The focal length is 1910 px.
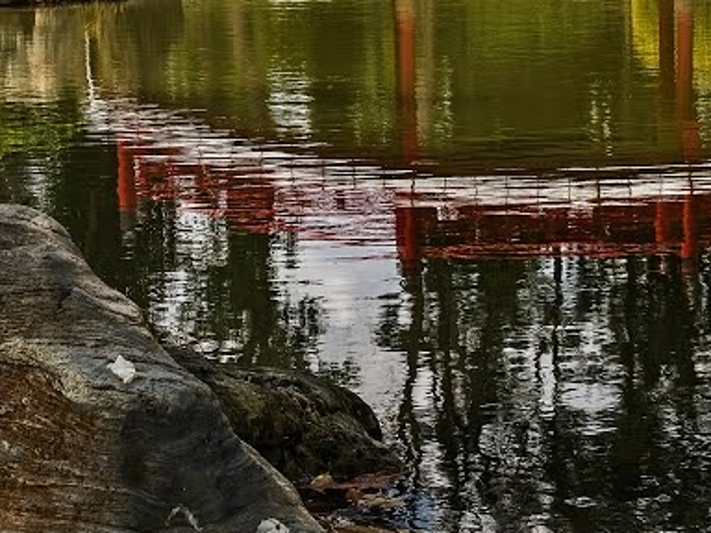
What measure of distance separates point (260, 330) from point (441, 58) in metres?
8.04

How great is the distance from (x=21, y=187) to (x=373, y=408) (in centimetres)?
405

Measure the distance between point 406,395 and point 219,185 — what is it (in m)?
3.67

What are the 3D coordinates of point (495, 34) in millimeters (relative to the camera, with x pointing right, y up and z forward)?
(1207, 2004, 16347)

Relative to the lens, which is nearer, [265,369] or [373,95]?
[265,369]

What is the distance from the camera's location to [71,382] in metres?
3.71

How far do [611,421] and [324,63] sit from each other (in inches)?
354

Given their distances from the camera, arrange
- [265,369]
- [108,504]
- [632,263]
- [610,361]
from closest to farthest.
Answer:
[108,504] < [265,369] < [610,361] < [632,263]

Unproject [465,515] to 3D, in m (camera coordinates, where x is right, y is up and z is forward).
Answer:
(0.30, -0.67, 5.18)

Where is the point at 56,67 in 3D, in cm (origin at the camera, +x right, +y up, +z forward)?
(-231, 154, 1468)

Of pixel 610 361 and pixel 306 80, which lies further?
pixel 306 80

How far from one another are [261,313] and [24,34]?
417 inches

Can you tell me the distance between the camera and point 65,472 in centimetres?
368

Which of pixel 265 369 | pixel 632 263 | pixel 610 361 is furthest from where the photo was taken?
pixel 632 263

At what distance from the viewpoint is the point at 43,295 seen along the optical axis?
3917 mm

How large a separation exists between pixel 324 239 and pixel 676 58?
6552 millimetres

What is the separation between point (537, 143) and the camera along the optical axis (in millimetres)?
10724

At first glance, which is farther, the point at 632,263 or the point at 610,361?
the point at 632,263

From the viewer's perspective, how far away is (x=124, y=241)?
27.7ft

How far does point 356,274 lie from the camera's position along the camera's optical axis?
25.6ft

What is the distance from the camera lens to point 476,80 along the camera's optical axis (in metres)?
13.4

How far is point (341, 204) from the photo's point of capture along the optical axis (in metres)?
9.18

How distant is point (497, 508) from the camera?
523 cm
